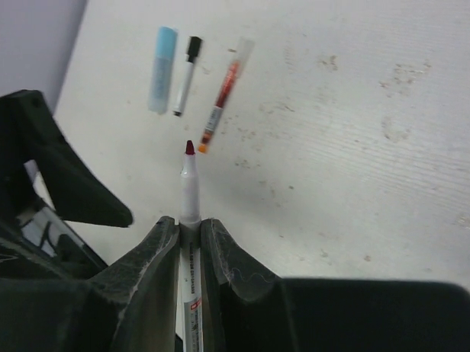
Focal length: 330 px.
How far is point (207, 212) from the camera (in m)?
0.399
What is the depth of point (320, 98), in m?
0.325
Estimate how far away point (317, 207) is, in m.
0.315
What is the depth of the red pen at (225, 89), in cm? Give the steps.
Physical size ≈ 14.1 cm
Opposite edges: (199, 149), (248, 40)
Apparent size = √((248 - 199)² + (149 - 40)²) = 120 px
Depth = focal length × physical size / apparent size = 330 × 14.1 / 120 = 38.8 cm
